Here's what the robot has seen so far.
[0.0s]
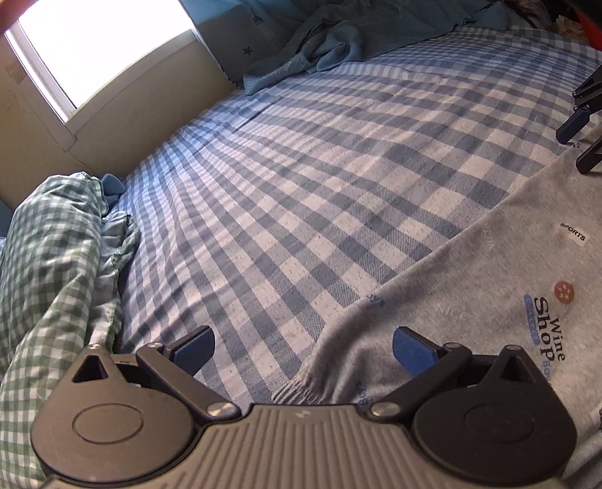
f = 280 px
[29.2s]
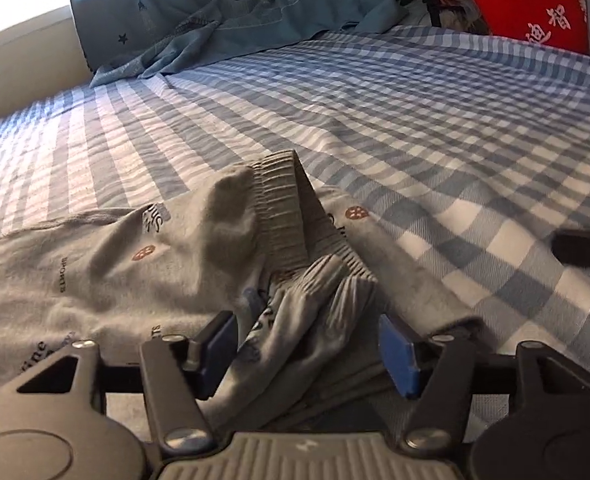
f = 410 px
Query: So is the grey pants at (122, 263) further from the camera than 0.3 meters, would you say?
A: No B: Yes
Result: A
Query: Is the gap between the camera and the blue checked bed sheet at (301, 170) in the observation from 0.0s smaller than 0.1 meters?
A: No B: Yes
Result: A
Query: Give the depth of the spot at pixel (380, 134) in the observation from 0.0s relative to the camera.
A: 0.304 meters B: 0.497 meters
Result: A
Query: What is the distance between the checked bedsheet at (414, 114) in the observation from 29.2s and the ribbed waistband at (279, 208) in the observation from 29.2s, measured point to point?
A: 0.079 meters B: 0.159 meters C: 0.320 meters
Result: C
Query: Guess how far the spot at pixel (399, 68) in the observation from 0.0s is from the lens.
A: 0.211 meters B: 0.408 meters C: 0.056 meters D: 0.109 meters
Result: B
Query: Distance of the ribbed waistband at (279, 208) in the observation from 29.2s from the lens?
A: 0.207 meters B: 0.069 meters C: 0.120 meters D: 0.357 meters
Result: A
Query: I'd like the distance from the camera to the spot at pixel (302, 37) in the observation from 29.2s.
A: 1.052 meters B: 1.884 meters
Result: A
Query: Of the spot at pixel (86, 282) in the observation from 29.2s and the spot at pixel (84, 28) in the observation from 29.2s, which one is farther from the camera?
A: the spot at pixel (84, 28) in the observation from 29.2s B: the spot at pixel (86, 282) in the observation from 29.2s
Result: A
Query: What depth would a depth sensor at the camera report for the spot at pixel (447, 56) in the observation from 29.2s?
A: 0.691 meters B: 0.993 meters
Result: A
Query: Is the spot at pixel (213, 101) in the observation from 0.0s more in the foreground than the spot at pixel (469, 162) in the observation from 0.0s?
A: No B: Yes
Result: A
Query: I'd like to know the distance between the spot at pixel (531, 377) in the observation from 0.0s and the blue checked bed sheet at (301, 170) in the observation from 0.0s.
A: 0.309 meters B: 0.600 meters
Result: A
